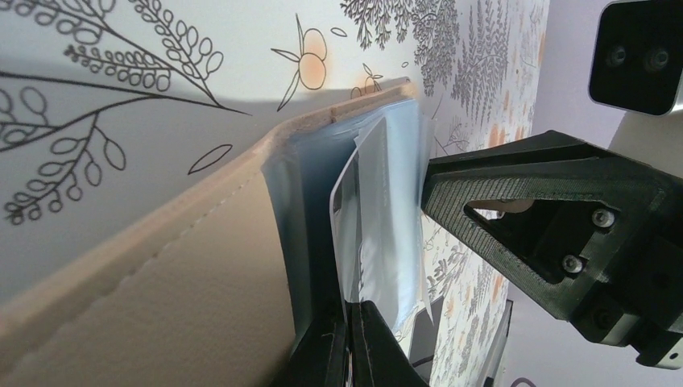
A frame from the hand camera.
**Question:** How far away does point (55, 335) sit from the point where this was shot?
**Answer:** 4.7 centimetres

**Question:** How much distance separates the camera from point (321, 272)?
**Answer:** 9.7 centimetres

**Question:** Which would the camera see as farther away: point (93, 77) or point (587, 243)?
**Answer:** point (587, 243)

